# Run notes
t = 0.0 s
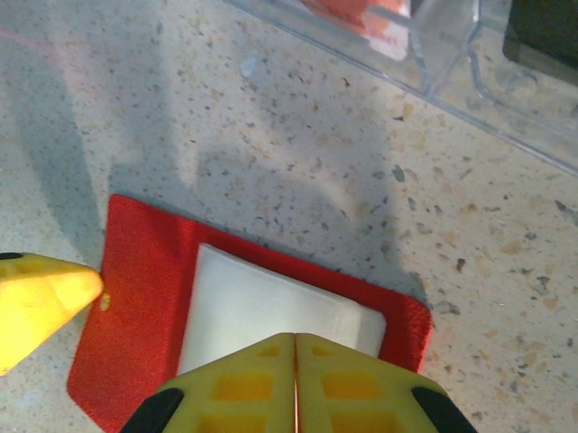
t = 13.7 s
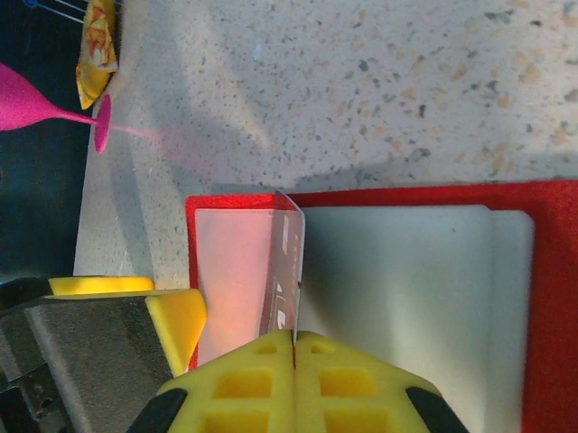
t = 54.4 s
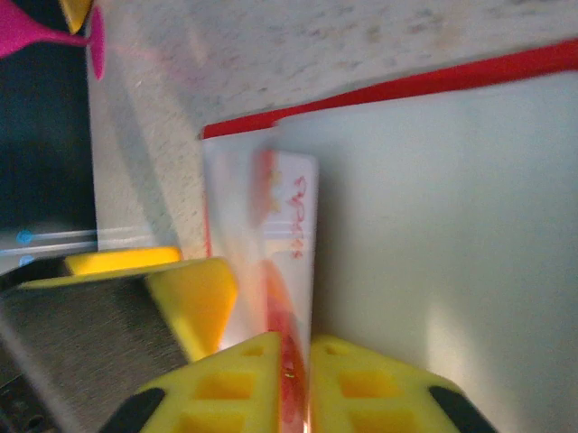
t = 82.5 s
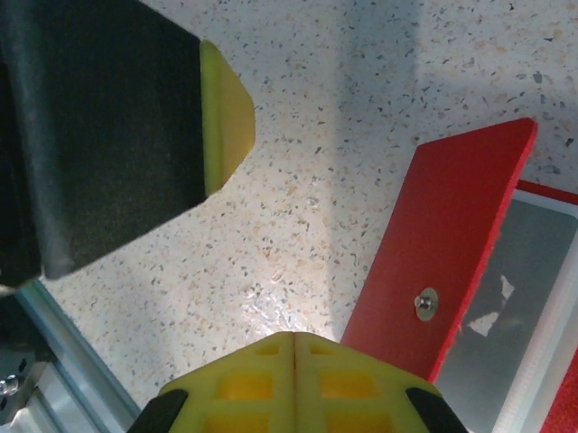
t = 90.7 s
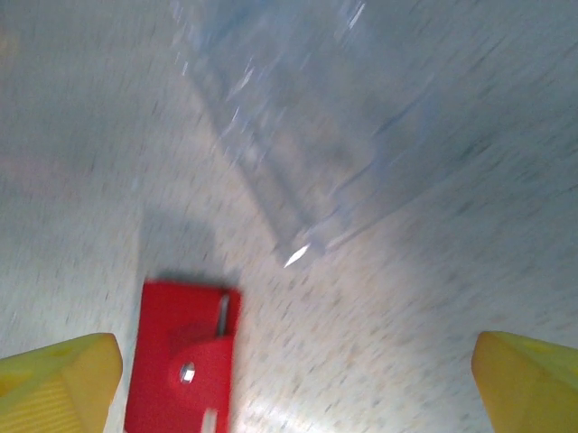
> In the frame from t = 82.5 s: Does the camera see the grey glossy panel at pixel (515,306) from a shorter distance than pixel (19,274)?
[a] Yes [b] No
[b]
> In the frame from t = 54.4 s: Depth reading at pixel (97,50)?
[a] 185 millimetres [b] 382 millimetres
[b]
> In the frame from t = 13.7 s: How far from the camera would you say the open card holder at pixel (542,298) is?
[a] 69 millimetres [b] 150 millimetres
[a]
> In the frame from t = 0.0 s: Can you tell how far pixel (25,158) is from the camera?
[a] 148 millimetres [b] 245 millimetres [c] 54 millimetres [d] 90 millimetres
[b]
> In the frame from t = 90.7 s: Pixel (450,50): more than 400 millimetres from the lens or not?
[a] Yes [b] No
[b]
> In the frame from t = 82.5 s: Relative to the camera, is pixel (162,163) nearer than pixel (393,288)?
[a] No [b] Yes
[b]
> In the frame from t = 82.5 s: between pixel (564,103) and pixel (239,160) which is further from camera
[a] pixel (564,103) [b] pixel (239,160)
[a]
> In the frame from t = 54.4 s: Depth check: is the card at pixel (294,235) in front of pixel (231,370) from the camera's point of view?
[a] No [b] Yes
[a]
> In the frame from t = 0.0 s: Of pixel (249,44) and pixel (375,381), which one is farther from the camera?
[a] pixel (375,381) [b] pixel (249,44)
[b]
